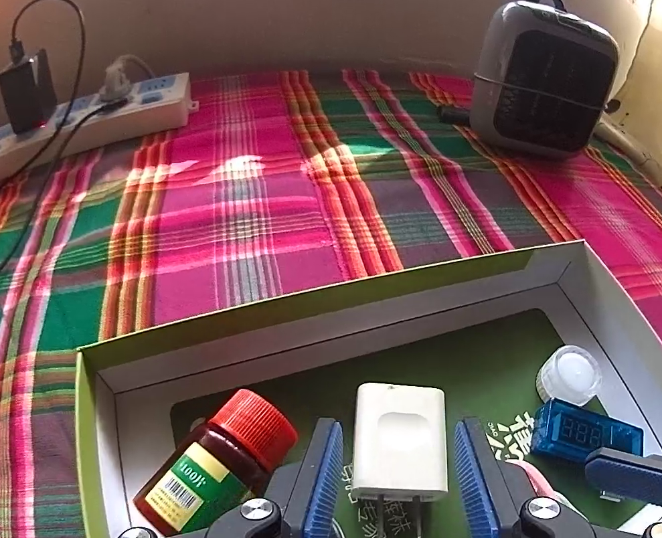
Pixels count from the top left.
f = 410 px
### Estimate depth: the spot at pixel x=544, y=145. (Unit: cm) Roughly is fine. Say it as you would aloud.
Thirty-one centimetres

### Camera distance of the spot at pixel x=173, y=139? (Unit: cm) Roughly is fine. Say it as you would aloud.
Thirty centimetres

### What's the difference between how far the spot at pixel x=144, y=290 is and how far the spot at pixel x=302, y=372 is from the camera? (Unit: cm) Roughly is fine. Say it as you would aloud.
Three centimetres

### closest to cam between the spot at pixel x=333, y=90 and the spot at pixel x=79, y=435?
The spot at pixel x=79, y=435

